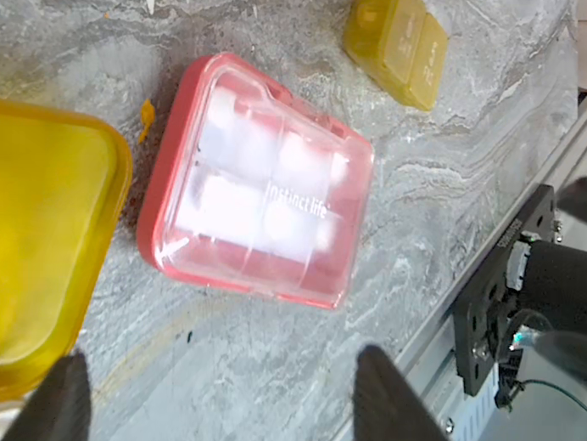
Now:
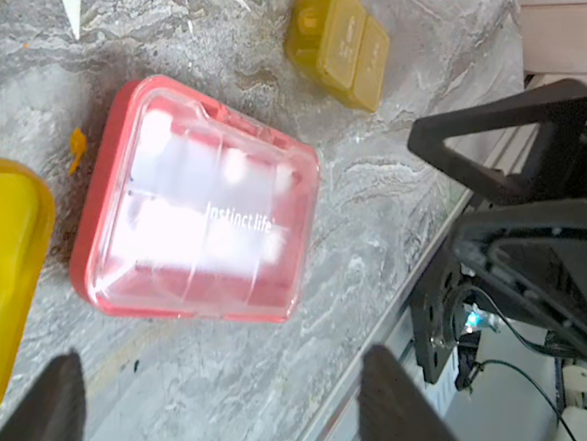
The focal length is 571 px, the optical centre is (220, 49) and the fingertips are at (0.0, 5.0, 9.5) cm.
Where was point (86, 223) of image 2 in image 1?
[154, 190]
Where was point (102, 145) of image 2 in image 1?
[170, 117]
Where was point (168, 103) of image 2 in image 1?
[234, 80]
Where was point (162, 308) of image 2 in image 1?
[222, 279]
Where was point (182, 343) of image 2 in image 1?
[233, 320]
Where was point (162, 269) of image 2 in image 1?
[222, 242]
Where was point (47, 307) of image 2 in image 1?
[112, 268]
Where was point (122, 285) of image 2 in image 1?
[186, 253]
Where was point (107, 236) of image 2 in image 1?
[174, 204]
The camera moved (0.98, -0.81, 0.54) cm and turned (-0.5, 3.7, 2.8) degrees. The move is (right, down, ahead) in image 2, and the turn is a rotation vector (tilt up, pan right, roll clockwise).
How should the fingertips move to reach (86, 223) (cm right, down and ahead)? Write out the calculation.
Same point in image 1: (154, 190)
Lens distortion: small
Without the rotation = (154, 190) rotated by (0.5, -3.7, -2.8) degrees = (123, 190)
Shift in x = 123 - 86 = 37 px
Pixels from centre = 123 - 220 = -97 px
Depth = (focal length * move right - pixels from centre * move ahead) / shift = (571 * 0.98 - (-97) * 0.54) / 37 = (559.58 - (-52.38)) / 37 = 611.96 / 37 = 16.5 cm
Right of the camera ~ -3.9 cm
Down from the camera ~ 4.7 cm
Offset = (right, down, depth) - fingertips = (-3.9, 4.7, 16.5) - (0.0, 5.0, 9.5) = (-3.9, -0.3, 7.0) cm
If I closed now, would that point be between the fingertips? no
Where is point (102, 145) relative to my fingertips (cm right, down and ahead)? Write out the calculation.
Same point in image 1: (170, 117)
Lens distortion: small
Without the rotation = (170, 117) rotated by (0.5, -3.7, -2.8) degrees = (136, 116)
Shift in x = 136 - 102 = 34 px
Pixels from centre = 136 - 220 = -84 px
Depth = (focal length * move right - pixels from centre * move ahead) / shift = (571 * 0.98 - (-84) * 0.54) / 34 = (559.58 - (-45.36)) / 34 = 604.94 / 34 = 17.8 cm
Right of the camera ~ -3.7 cm
Down from the camera ~ 2.8 cm
Offset = (right, down, depth) - fingertips = (-3.7, 2.8, 17.8) - (0.0, 5.0, 9.5) = (-3.7, -2.2, 8.3) cm
If I closed now, would that point be between the fingertips? no
